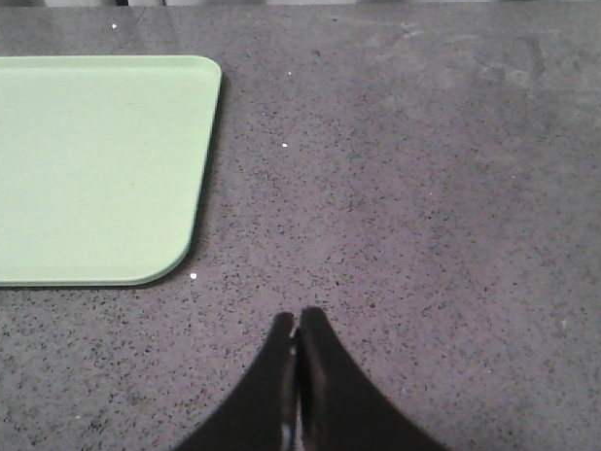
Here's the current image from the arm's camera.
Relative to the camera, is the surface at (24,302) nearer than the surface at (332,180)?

Yes.

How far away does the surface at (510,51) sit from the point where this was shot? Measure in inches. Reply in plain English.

It's 19.2 in away.

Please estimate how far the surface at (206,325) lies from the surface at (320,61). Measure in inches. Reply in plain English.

I'd say 12.0 in.

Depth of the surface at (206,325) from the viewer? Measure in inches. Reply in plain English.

Roughly 11.5 in from the viewpoint.

